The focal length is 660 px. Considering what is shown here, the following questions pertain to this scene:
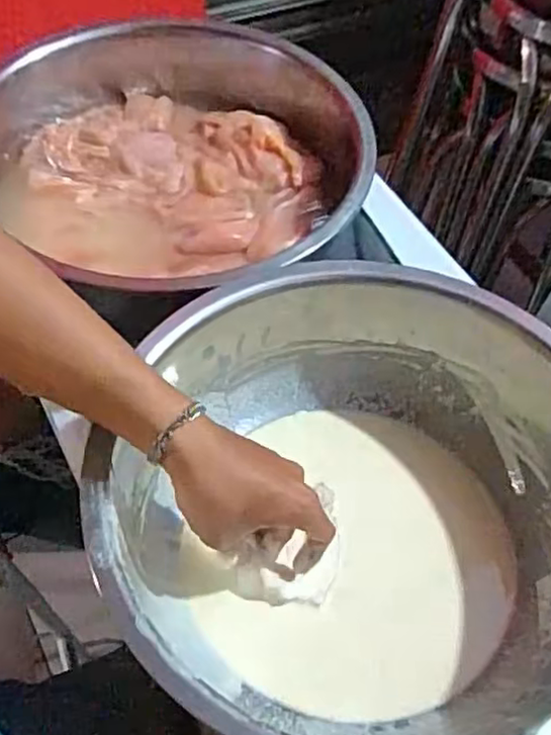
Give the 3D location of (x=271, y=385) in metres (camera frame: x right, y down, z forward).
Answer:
(-0.004, 0.019, 0.575)

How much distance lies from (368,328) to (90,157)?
34.2 cm

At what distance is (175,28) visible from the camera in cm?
76.3

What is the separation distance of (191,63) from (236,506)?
55.7 cm

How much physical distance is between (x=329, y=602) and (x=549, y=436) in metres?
0.220

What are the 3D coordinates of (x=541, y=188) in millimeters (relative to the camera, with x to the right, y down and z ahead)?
(345, -223, 930)

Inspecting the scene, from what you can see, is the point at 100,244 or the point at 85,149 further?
the point at 85,149

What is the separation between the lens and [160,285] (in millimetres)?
514

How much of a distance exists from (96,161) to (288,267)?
285 millimetres

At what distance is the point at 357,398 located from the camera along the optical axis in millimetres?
588

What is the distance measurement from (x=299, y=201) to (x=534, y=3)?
0.374 m

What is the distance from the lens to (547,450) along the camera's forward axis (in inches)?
20.27

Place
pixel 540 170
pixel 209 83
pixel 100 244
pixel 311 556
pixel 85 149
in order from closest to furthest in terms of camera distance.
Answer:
pixel 311 556, pixel 100 244, pixel 85 149, pixel 209 83, pixel 540 170

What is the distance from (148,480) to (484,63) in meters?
0.706

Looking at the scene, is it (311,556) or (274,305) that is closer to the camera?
(311,556)

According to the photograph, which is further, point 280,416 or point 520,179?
point 520,179

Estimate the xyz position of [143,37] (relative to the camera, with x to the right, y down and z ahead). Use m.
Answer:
(-0.142, -0.339, 0.773)

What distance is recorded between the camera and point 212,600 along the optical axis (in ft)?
1.776

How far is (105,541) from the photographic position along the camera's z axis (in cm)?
37.6

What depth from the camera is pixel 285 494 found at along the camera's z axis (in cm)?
41.5

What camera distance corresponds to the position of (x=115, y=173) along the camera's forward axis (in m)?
0.688

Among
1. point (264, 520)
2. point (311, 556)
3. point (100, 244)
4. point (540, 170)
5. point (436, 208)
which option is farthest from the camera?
point (436, 208)

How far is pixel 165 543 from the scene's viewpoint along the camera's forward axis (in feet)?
1.613
